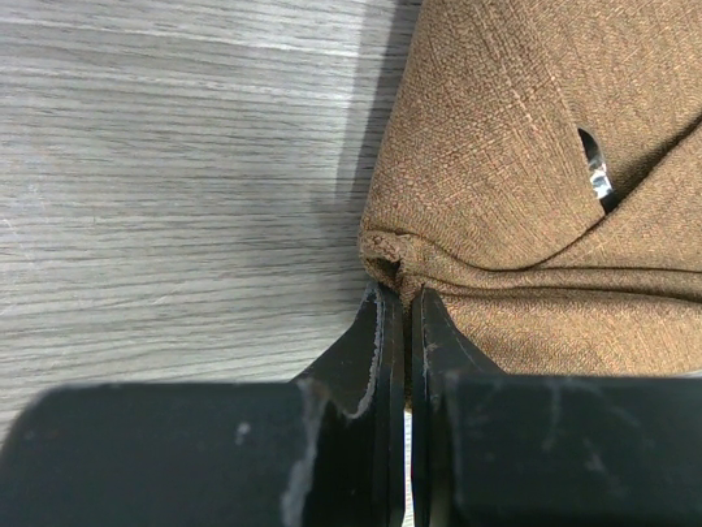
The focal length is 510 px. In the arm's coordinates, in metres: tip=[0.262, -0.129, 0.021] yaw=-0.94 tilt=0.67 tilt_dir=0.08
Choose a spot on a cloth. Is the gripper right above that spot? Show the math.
Cloth: at (671, 37)
Where the gripper would land: (393, 284)
Offset right in the image ≈ 0.100 m
Offset up in the image ≈ 0.074 m
Image right, in the arm's axes = (cos(yaw), sin(yaw)) = (cos(-0.94), sin(-0.94)) = (0.590, -0.808)
Image up, in the arm's axes = (-sin(yaw), cos(yaw)) = (0.808, 0.590)
Move = offset right * image right + offset up * image up = 0.100 * (0.590, -0.808) + 0.074 * (0.808, 0.590) = (0.119, -0.037) m
New position = tip + move = (0.262, -0.129) + (0.119, -0.037) = (0.381, -0.166) m
Distance to move = sqrt(0.119^2 + (-0.037)^2) = 0.125 m
Lined up (within 0.02 m)? 0.125 >= 0.02, so no
